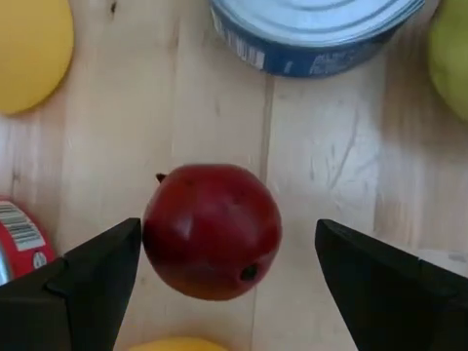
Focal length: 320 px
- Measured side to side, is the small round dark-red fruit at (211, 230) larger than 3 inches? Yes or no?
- No
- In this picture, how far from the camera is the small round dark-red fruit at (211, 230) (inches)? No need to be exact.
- 4 inches
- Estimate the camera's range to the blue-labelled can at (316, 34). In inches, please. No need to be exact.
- 4 inches
